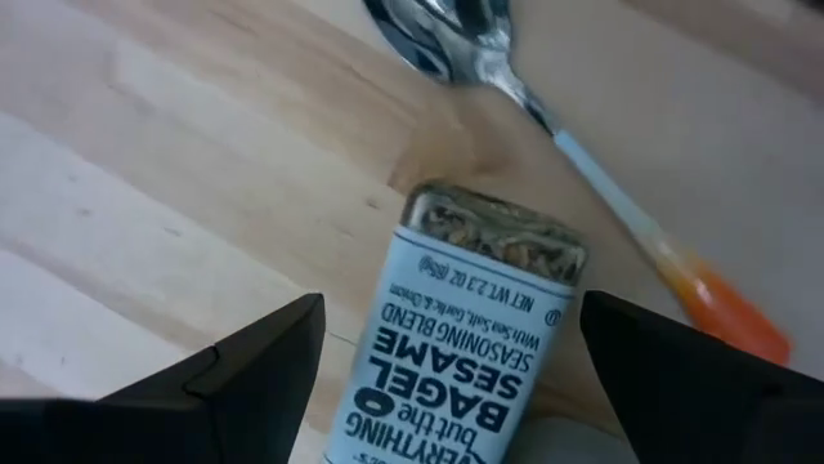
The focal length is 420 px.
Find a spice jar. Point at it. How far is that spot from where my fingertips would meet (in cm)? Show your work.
Where the fingertips would meet: pixel (454, 308), depth ≈ 11.0 cm
Spice jar: pixel (484, 264), depth ≈ 9.0 cm
Forward = object depth − fingertip depth = 9.0 − 11.0 = -2.0 cm
Right of the fingertips ≈ 0.5 cm
Down from the fingertips ≈ -1.3 cm
Straight-line distance = √(forward² + right² + down²) = √((-2.0)² + 0.5² + (-1.3)²) = 2.4 cm
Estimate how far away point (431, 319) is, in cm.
9.3
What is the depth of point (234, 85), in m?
0.133
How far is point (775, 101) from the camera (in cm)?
11.5
